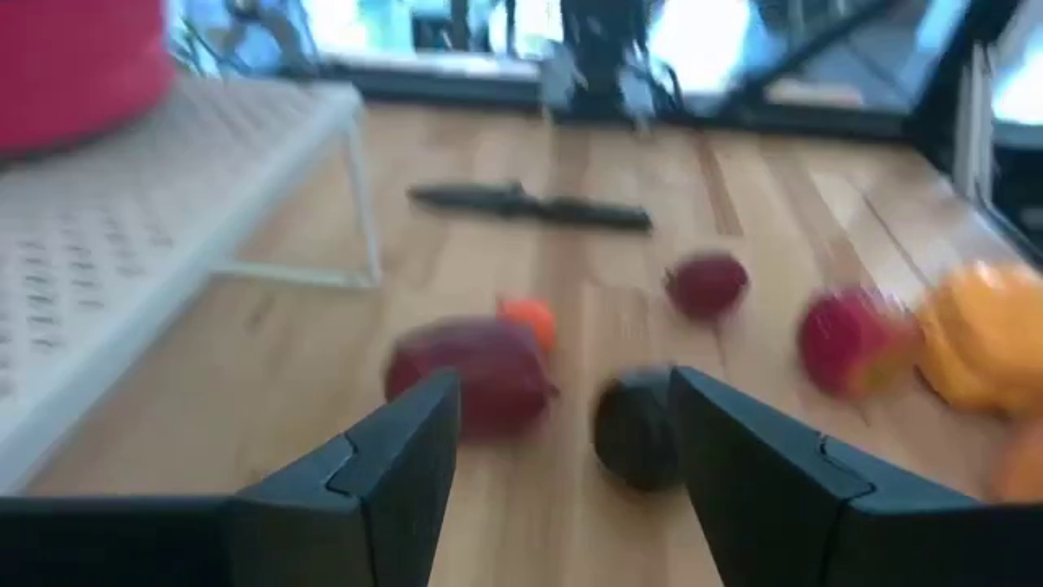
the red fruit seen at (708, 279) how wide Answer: roughly 1.9 inches
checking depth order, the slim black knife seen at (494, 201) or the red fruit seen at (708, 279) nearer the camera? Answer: the red fruit
